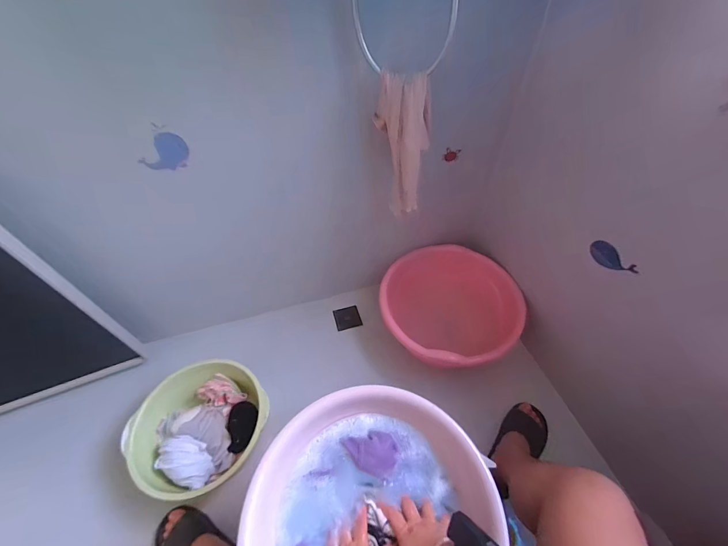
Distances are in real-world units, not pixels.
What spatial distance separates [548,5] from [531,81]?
16.9 cm

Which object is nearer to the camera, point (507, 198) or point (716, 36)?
point (716, 36)

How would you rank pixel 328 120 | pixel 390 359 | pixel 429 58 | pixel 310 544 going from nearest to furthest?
pixel 310 544
pixel 429 58
pixel 328 120
pixel 390 359

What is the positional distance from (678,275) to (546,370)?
1.580 ft

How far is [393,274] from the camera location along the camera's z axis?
1.05 m

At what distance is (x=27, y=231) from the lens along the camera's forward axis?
31.54 inches

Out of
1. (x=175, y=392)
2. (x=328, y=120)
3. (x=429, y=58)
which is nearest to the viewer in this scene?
(x=429, y=58)

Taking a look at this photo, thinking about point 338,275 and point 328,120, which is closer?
point 328,120

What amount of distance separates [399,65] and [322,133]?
1.701 feet

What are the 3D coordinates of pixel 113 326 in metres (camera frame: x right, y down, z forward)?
(-0.792, 0.170, 1.013)

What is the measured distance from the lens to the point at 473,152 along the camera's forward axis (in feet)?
3.67

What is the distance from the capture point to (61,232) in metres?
0.88

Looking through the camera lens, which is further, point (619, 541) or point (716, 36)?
point (716, 36)

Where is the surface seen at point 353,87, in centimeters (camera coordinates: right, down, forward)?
(-3.4, -59.5, 103.2)

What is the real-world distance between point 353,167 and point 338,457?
0.96 m

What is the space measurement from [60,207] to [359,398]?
943mm

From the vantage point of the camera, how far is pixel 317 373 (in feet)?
4.50

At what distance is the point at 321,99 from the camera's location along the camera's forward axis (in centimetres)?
109.1

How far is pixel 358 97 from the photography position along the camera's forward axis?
103.5 centimetres

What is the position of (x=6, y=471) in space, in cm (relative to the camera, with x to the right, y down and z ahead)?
(-121.0, 67.2, 108.7)

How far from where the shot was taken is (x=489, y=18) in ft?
2.87

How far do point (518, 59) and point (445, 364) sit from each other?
0.87 m

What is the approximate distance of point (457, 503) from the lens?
1.890ft
